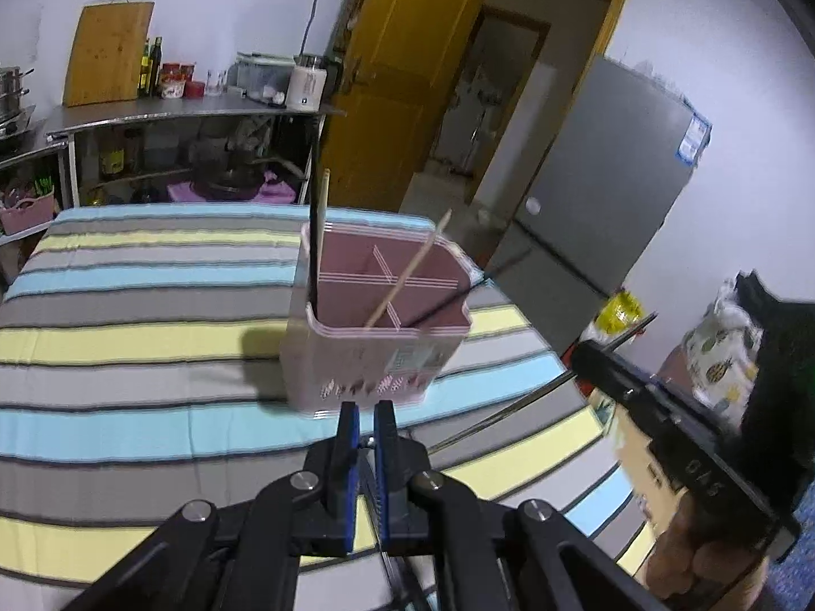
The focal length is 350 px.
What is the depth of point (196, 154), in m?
1.28
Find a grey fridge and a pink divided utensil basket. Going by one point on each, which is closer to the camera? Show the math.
Grey fridge: pixel (625, 150), depth ≈ 80.9 cm
Pink divided utensil basket: pixel (332, 360), depth ≈ 26.5 cm
Comparison: 26.5 < 80.9
Closer to the camera: pink divided utensil basket
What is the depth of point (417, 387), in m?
0.34
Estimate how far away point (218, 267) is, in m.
0.41
